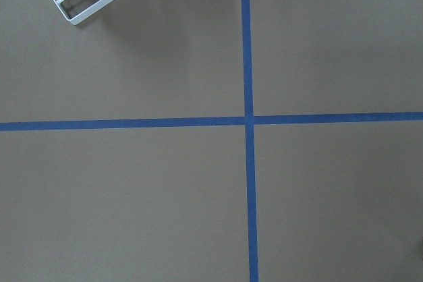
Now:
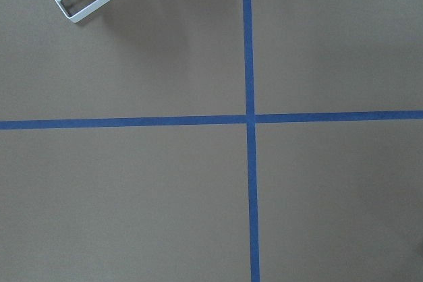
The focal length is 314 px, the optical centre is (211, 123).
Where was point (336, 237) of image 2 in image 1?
[335, 238]
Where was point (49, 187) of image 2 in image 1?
[49, 188]
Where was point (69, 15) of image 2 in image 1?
[69, 17]
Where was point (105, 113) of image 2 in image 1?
[105, 114]
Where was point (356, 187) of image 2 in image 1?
[354, 188]
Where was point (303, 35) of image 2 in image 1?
[302, 37]
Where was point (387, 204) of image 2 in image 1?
[385, 205]
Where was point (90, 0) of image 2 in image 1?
[89, 2]
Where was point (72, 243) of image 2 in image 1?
[72, 244]
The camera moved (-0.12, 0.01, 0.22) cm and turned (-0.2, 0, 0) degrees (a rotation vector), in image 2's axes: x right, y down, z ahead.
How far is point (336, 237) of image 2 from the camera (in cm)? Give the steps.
Same point in image 1: (335, 238)
Lens distortion: small
Corrected for the turn = (335, 238) rotated by (0.2, 0, 0) degrees = (335, 237)
Disparity in x = 335 - 336 = -1 px, too small to triangulate
Depth by eye: about 35.5 cm
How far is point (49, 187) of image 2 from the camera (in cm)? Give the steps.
Same point in image 1: (49, 188)
Lens distortion: small
Corrected for the turn = (49, 188) rotated by (0.2, 0, 0) degrees = (49, 187)
Disparity in x = 49 - 49 = 0 px, too small to triangulate
Depth by eye: about 36.7 cm
